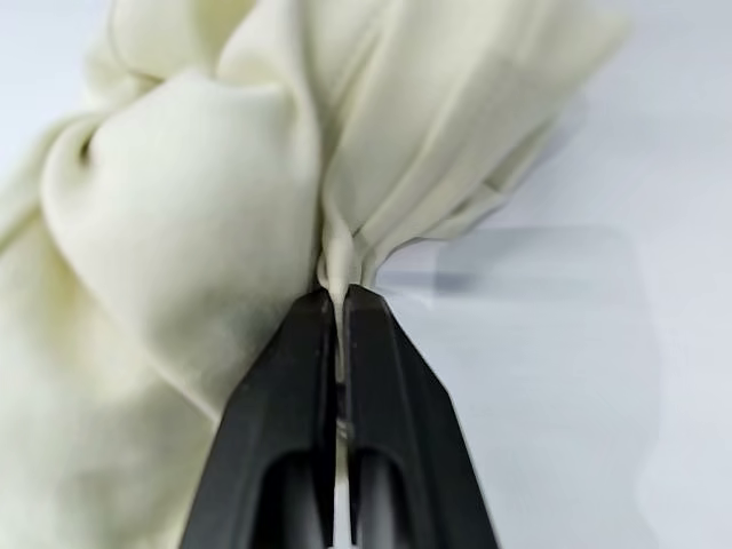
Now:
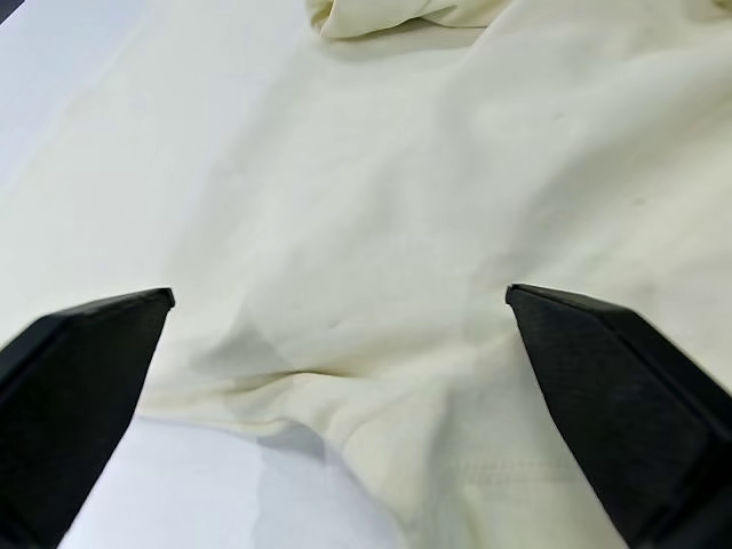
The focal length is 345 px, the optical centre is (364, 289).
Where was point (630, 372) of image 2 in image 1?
on the gripper
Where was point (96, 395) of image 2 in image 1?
on the gripper
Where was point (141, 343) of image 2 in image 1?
on the gripper
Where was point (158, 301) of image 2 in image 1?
on the gripper
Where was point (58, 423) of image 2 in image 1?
on the gripper
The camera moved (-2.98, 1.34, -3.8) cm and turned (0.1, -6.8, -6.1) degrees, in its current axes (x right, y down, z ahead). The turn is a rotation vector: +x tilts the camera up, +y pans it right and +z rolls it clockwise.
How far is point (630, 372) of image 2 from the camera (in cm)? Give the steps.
Match in image 1: it moves with the camera, so can't triangulate
Estimated depth ≈ 5.8 cm
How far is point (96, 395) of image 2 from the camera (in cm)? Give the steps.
Match in image 1: it moves with the camera, so can't triangulate
Estimated depth ≈ 7.0 cm
